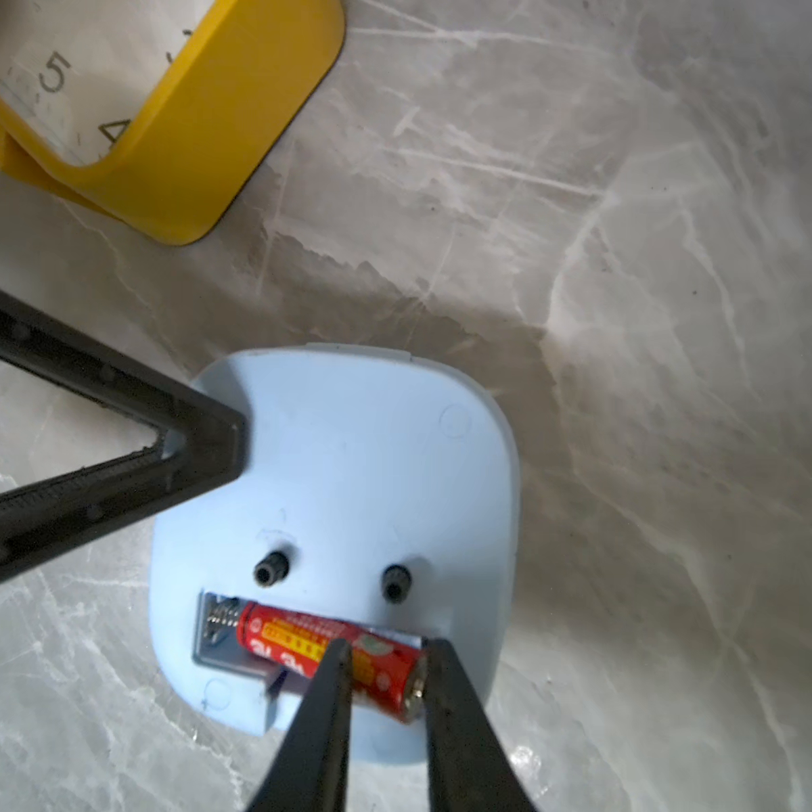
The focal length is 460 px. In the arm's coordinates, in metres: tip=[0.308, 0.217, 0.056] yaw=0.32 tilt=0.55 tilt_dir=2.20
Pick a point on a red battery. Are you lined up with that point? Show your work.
Red battery: at (281, 635)
Going straight down, the gripper lands at: (388, 665)
Error right in the picture ≈ -0.026 m
Error up in the picture ≈ 0.002 m
Picture right, in the arm's axes = (cos(yaw), sin(yaw)) = (cos(0.32), sin(0.32)) = (0.949, 0.315)
Picture up, in the arm's axes = (-sin(yaw), cos(yaw)) = (-0.315, 0.949)
Move = error right × picture right + error up × picture up = -0.026 × (0.949, 0.315) + 0.002 × (-0.315, 0.949) = (-0.025, -0.006) m
Goal = tip + move = (0.308, 0.217) + (-0.025, -0.006) = (0.283, 0.211) m
Distance to move = √((-0.025)² + (-0.006)²) = 0.026 m
Lined up (within 0.02 m)? 0.026 ≥ 0.02, so no
